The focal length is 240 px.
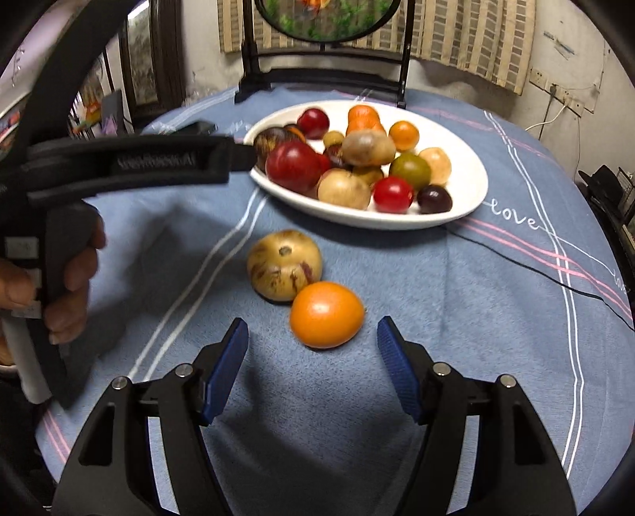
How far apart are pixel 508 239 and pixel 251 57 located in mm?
588

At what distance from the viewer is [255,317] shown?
142 mm

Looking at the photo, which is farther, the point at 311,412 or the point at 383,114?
the point at 383,114

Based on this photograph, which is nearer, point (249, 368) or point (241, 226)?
point (249, 368)

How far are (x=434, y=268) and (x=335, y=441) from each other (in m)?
0.131

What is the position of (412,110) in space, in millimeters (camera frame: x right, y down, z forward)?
(190, -289, 383)

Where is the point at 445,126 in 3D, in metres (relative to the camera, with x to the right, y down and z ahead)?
(0.225, -0.229, 0.332)

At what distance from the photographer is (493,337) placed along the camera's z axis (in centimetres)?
12.5

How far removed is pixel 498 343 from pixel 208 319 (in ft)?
0.628

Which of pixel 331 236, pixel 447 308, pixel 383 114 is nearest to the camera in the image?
pixel 447 308

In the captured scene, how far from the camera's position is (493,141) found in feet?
1.008

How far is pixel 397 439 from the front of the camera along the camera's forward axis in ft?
0.310

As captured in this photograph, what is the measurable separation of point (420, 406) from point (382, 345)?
51 mm

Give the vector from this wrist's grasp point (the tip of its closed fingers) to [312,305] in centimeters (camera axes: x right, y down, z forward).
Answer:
(-0.2, -1.4, -1.4)

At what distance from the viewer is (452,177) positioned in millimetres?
222

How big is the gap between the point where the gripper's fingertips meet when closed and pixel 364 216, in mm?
72

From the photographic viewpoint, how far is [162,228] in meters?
0.190

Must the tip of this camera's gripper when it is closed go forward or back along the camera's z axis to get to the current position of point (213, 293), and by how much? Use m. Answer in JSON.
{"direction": "forward", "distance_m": 0.022}

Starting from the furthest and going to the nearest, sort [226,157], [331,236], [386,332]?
[331,236] → [386,332] → [226,157]

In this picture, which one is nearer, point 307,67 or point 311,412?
point 311,412

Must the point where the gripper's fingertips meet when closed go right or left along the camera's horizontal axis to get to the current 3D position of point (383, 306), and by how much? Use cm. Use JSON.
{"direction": "right", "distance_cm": 4.2}

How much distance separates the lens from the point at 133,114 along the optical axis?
1.204 m

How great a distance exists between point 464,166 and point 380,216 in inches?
6.39

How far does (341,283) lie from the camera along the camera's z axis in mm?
156

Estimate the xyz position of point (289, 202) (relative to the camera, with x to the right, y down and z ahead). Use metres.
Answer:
(-0.017, -0.040, 0.168)

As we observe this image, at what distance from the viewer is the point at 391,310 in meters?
0.144

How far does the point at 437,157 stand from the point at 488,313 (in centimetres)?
14.7
